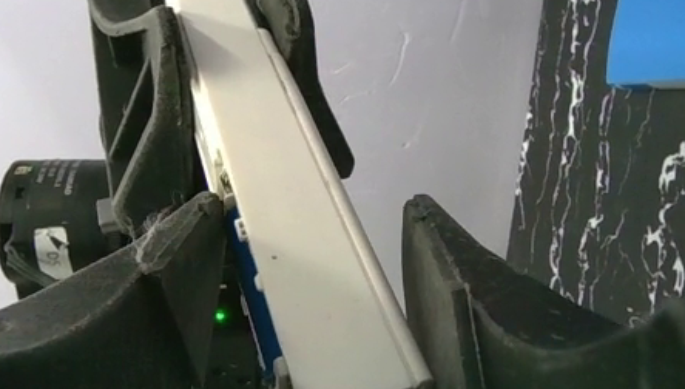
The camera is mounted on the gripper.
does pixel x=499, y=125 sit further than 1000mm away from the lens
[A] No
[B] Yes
A
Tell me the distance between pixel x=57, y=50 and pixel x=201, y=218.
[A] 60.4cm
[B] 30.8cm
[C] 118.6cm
A
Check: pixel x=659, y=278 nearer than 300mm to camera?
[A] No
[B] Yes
A
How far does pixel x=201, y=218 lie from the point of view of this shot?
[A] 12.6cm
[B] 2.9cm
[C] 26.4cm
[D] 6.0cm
A
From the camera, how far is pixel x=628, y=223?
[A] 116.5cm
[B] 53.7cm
B
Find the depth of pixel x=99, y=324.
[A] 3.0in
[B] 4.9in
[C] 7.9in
A
